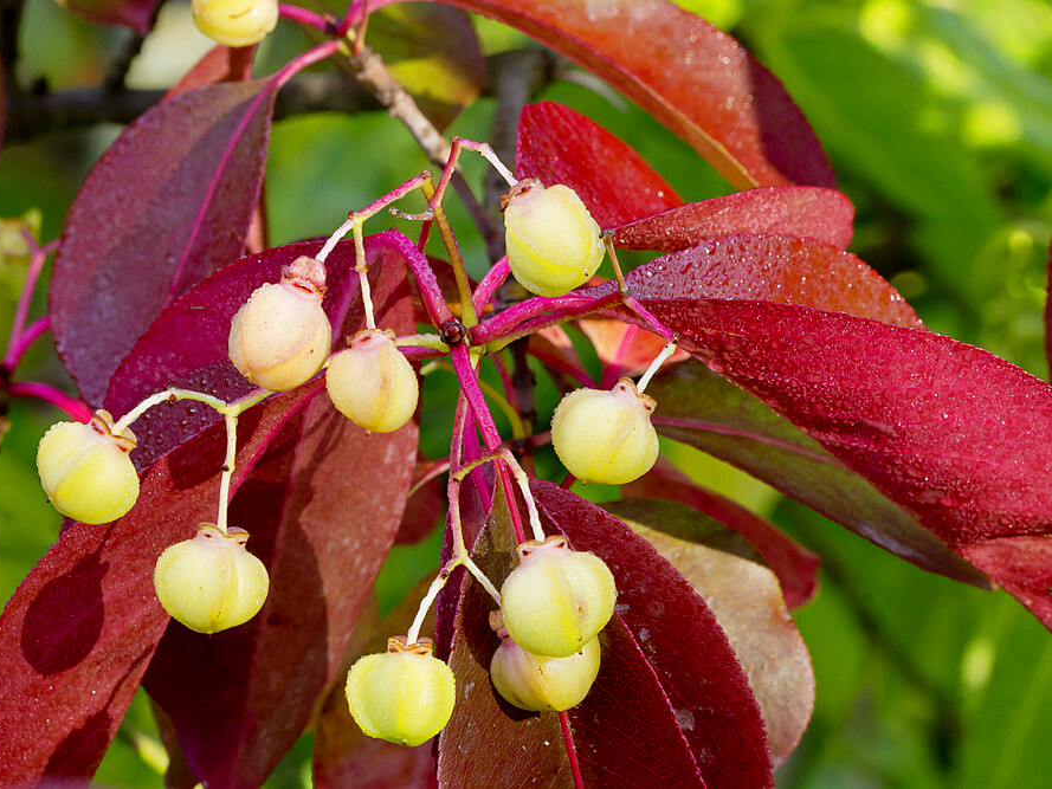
The depth at the dark red leaf at (791, 463) is 157 mm.
Of the surface at (297, 581) and the surface at (204, 597), nearest the camera position is the surface at (204, 597).
The depth of the pale yellow fruit capsule at (283, 329) is 119 mm.
The distance between the lens and the surface at (651, 666) is 129 mm.
The range from the camera to the surface at (715, 323) is 123 mm.
